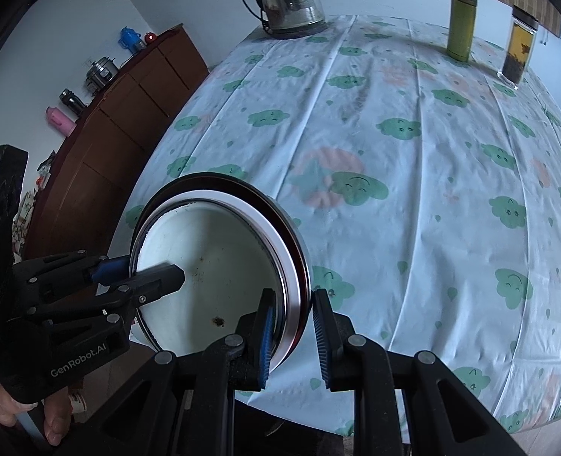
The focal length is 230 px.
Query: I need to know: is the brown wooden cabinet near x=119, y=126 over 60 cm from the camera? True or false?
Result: True.
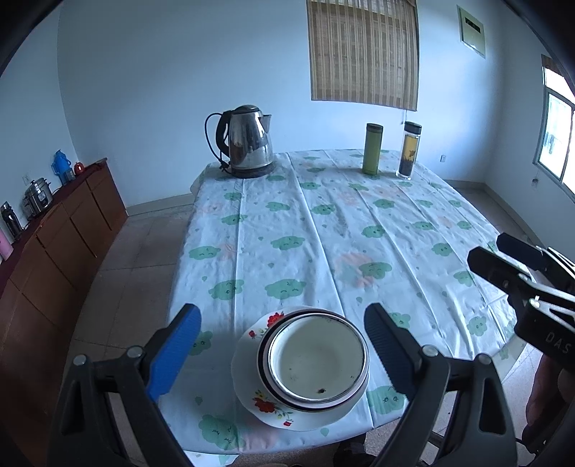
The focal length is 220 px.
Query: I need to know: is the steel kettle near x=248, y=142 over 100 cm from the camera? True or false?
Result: False.
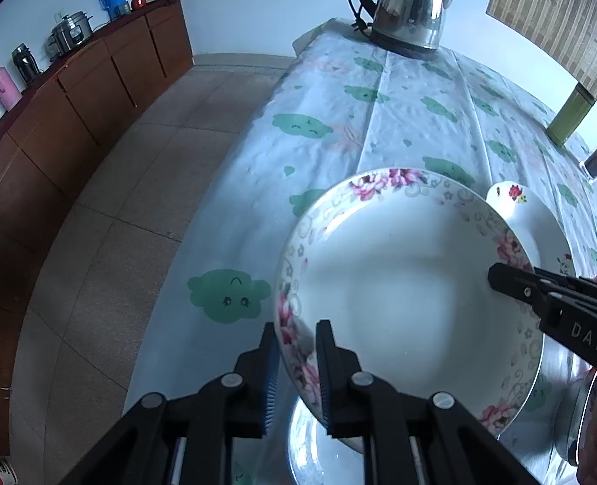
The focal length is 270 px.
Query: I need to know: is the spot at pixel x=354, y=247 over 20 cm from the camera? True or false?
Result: False.
